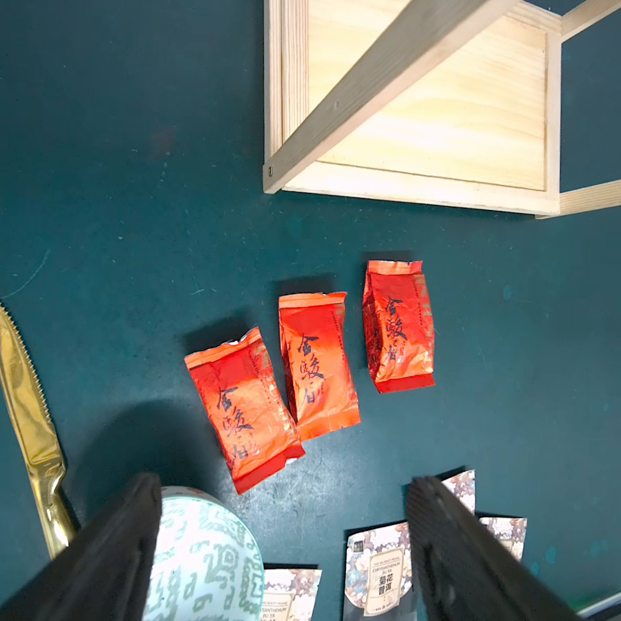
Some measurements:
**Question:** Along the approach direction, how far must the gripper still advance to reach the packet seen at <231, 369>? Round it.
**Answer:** Still 13 cm.

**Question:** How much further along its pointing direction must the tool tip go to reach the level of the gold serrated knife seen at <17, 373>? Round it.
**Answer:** 11 cm ahead.

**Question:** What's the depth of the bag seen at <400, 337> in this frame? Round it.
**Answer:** 28 cm, roughly.

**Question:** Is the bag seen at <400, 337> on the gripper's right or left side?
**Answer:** Right.

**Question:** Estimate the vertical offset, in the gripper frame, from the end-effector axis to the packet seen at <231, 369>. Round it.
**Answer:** For the arm to point straight at the packet seen at <231, 369>, its up/down shift in the gripper's own frame is 6 cm down.

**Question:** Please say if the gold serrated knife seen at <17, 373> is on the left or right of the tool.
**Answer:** I'd say left.

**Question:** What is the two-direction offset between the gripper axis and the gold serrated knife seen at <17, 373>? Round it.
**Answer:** Shift 16 cm to the left and 4 cm down.

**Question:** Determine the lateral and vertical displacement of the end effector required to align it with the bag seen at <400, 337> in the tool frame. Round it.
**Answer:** To center the bag seen at <400, 337> on the tool axis, the gripper moves 9 cm to the right and 6 cm down.

